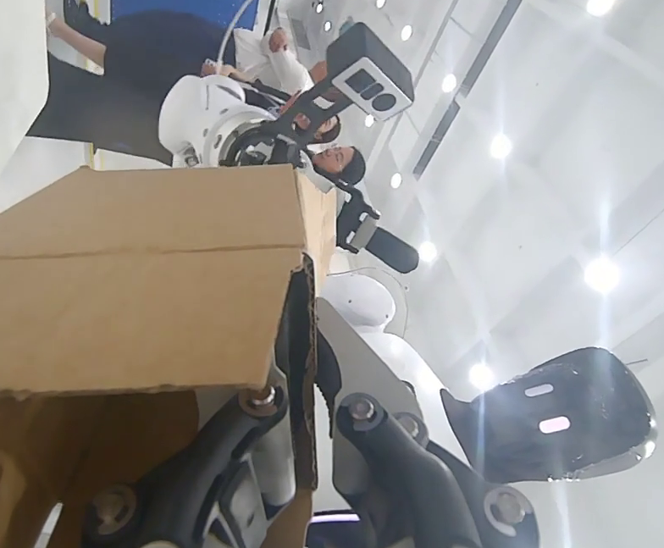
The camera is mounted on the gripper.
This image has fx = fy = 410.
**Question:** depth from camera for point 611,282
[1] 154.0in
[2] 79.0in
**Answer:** 1

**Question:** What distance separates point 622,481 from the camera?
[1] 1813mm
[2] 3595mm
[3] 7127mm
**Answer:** 2

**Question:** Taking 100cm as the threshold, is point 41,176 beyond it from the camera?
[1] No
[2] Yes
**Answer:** 2

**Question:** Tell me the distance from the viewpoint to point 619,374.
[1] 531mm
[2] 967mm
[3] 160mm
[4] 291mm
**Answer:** 1

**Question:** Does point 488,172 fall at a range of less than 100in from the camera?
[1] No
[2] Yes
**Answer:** 1

